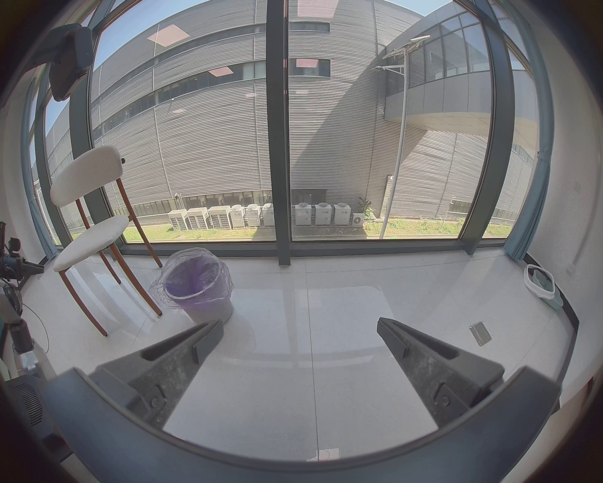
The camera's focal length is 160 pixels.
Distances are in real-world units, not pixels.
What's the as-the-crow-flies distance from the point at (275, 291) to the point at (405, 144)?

96.3 centimetres

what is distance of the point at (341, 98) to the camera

55.3 centimetres

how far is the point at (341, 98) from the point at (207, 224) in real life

97.0 centimetres

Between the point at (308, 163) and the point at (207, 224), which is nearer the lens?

the point at (308, 163)

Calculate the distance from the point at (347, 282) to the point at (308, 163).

59.3 centimetres

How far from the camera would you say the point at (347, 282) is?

74.5 centimetres

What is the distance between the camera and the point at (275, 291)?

71.3 centimetres

